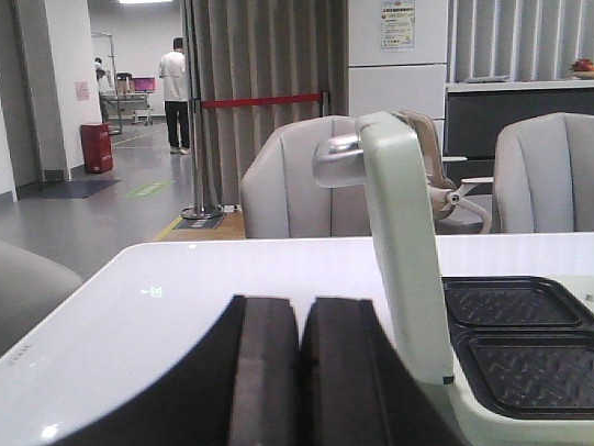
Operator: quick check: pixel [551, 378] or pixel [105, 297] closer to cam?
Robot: pixel [551, 378]
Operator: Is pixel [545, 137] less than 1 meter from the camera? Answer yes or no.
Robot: no
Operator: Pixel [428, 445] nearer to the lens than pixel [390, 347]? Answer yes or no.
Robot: yes
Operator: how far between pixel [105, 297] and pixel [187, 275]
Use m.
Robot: about 0.120 meters
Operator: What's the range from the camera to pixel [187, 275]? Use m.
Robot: about 0.795 meters
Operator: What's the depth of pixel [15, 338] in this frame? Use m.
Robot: about 0.703 meters
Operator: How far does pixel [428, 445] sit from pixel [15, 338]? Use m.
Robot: about 0.743 meters
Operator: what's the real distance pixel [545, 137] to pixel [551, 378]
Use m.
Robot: about 1.093 meters
